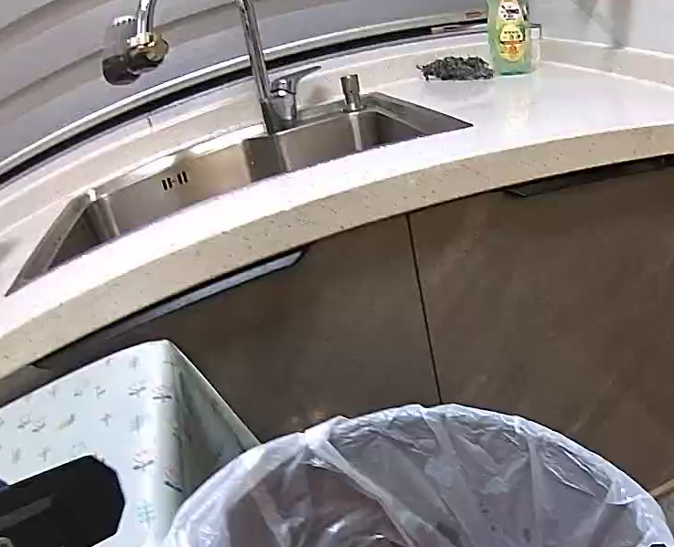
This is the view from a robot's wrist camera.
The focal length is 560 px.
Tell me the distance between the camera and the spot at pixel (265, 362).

59.3 cm or so.

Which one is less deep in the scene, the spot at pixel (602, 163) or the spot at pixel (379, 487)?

The spot at pixel (379, 487), it seems.

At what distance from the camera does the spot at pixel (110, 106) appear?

101.0 cm or so.

